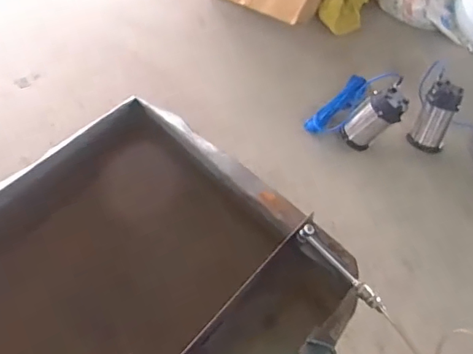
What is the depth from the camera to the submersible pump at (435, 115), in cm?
175.5
